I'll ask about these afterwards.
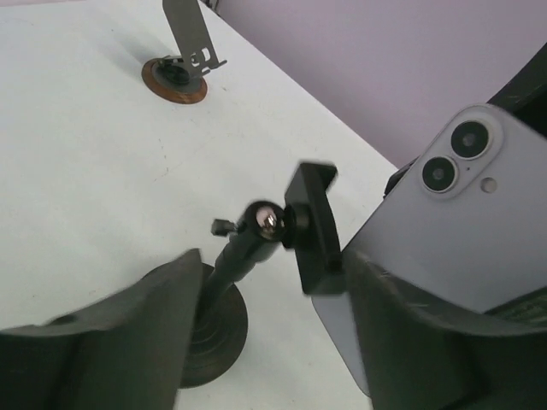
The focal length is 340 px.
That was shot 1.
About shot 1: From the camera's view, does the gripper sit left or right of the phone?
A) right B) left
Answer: B) left
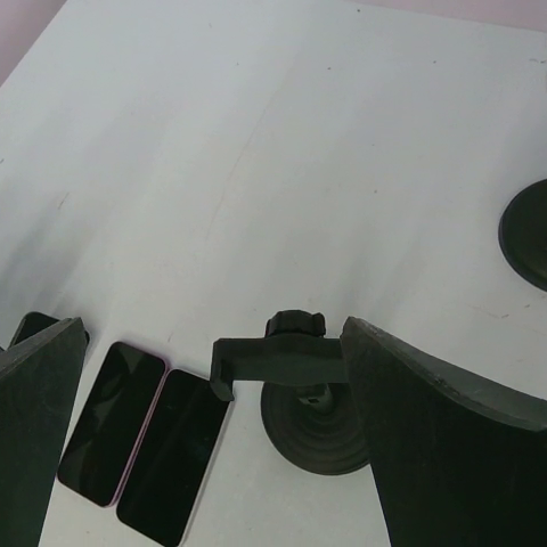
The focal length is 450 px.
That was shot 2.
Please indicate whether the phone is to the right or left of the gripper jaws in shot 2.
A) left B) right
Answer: A) left
